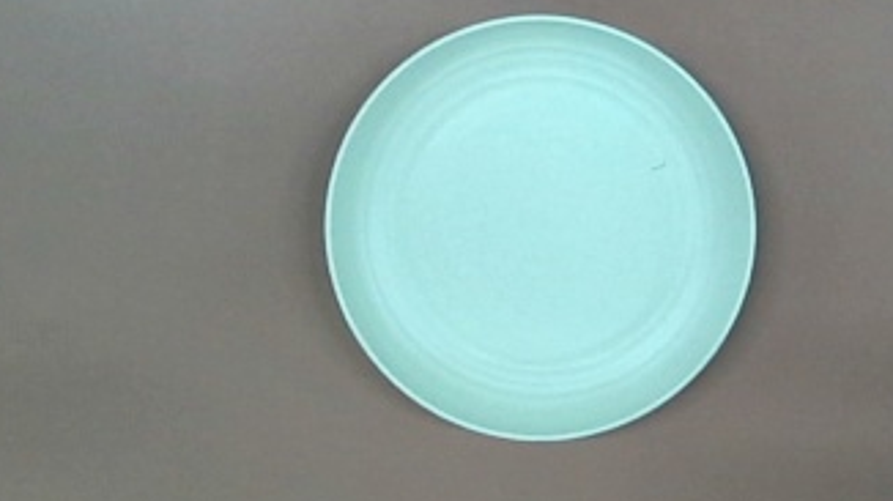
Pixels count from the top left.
1. So how far away from us is the green plate at pixel column 541, row 225 in this picture?
22.7 inches
2. Would you mind estimating how wide the green plate at pixel column 541, row 225 is?
9.1 inches
